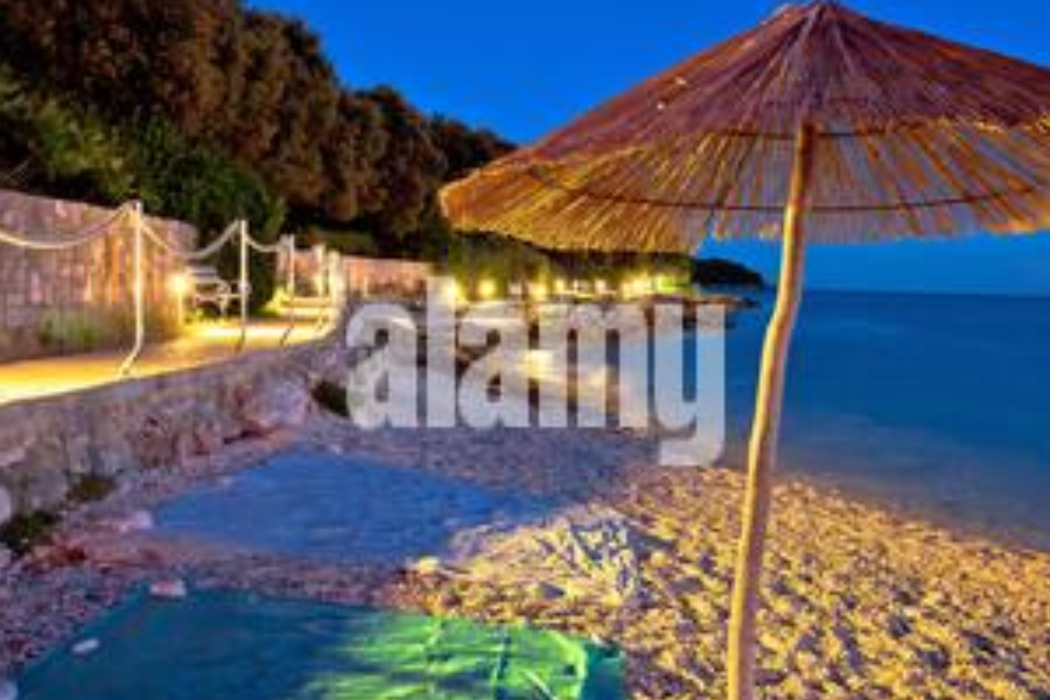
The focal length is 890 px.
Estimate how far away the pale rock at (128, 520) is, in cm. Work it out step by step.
Edges: (103, 524), (153, 518)
True span ≈ 28.5 cm
Span in pixels = sqrt((153 - 103)^2 + (524 - 518)^2) = 50 px
Depth = focal length * true span / span in pixels = 890 * 28.5 / 50 = 507.3 cm
